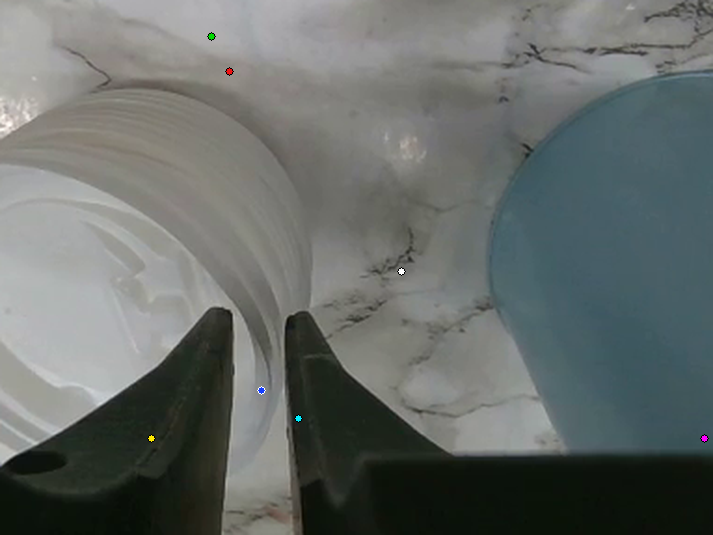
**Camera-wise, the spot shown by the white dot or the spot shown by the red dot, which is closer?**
Checking the spot shown by the white dot against the spot shown by the red dot, the one with less depth is the spot shown by the red dot.

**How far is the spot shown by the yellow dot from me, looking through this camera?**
In camera coordinates, the spot shown by the yellow dot has a depth of 3.2 inches.

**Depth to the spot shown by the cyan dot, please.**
The spot shown by the cyan dot appears at a camera distance of 3.9 inches.

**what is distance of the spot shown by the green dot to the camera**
The camera sees the spot shown by the green dot at a depth of 7.4 inches.

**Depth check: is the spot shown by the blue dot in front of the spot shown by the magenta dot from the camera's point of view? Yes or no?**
no

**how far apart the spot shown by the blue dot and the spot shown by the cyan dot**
The spot shown by the blue dot and the spot shown by the cyan dot sit about 2.3 inches from each other.

